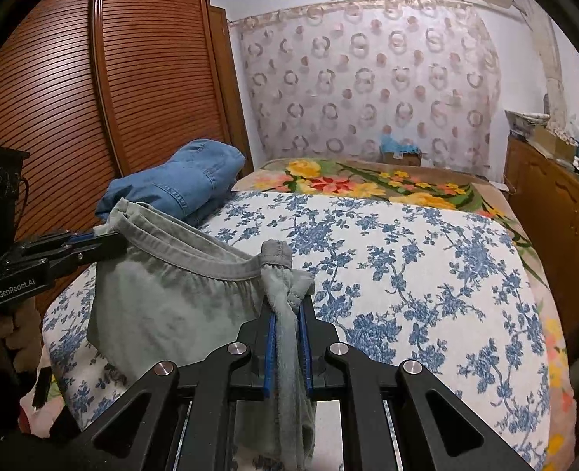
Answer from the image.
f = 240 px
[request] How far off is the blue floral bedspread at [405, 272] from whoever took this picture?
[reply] Approx. 254 millimetres
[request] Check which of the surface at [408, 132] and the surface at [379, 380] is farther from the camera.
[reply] The surface at [408, 132]
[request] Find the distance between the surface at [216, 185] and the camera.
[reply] Approx. 388 millimetres
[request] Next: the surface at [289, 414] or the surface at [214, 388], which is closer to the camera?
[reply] The surface at [214, 388]
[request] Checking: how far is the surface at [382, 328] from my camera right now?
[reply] Approx. 199 millimetres
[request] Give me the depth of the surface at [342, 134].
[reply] Approx. 1943 millimetres
